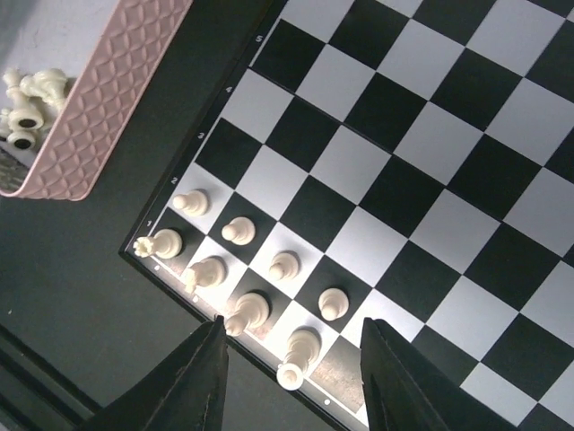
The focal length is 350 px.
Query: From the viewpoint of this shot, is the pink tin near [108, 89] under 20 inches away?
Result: Yes
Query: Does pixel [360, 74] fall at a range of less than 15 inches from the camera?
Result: Yes
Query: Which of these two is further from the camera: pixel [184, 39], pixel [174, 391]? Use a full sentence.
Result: Of the pair pixel [184, 39] and pixel [174, 391], the one farther out is pixel [184, 39].
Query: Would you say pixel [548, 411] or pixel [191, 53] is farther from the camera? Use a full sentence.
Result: Checking pixel [548, 411] against pixel [191, 53], the farther from the camera turns out to be pixel [191, 53].
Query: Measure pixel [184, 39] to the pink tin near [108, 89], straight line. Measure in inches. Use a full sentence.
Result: A string stretched from pixel [184, 39] to the pink tin near [108, 89] would measure 2.3 inches.
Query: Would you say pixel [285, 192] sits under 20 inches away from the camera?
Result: Yes
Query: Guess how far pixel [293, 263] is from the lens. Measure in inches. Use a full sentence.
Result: Pixel [293, 263] has a depth from the camera of 7.5 inches.
